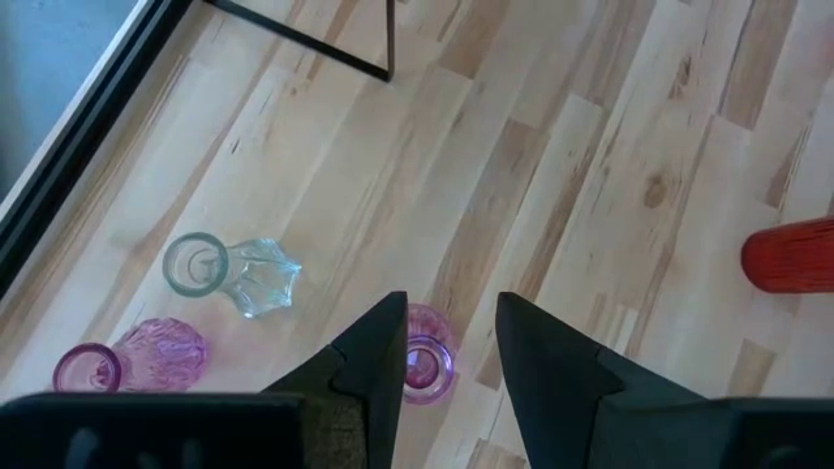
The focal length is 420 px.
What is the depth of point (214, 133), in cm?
37.8
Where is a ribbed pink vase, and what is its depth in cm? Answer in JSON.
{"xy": [154, 360], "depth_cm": 28.6}
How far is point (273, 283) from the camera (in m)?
0.358
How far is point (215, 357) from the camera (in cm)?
34.7
